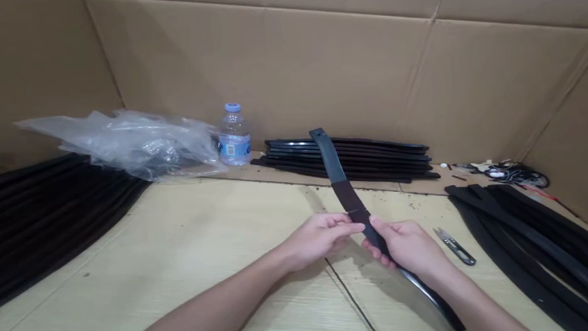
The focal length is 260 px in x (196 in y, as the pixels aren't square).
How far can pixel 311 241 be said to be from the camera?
0.34m

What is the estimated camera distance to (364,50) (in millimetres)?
540

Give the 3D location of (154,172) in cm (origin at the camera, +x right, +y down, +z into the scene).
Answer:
(-29.3, 1.9, 60.1)

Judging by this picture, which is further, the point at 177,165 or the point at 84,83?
the point at 84,83

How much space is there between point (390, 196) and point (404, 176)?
9.6cm

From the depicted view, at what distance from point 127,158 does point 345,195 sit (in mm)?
457

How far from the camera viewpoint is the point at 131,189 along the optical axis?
564 millimetres

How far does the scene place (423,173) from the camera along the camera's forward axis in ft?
2.07

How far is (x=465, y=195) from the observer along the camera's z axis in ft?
1.77

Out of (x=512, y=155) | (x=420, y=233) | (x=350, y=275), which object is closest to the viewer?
(x=420, y=233)

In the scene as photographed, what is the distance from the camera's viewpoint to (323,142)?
0.43m

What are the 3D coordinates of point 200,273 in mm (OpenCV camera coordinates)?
(-126, 198, 393)

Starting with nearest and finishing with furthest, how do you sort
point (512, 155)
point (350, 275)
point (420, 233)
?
point (420, 233) < point (350, 275) < point (512, 155)

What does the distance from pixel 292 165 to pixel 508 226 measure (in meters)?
0.47

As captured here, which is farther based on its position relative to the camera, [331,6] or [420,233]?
[331,6]

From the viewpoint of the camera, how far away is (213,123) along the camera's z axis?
70.8 cm

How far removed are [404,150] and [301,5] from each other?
1.543 feet

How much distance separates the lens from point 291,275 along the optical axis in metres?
0.38

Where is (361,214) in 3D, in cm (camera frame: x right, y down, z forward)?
(9.6, 9.2, 37.0)

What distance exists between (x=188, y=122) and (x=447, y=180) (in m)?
0.68

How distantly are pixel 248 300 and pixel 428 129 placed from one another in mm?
614

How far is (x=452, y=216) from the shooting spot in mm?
501
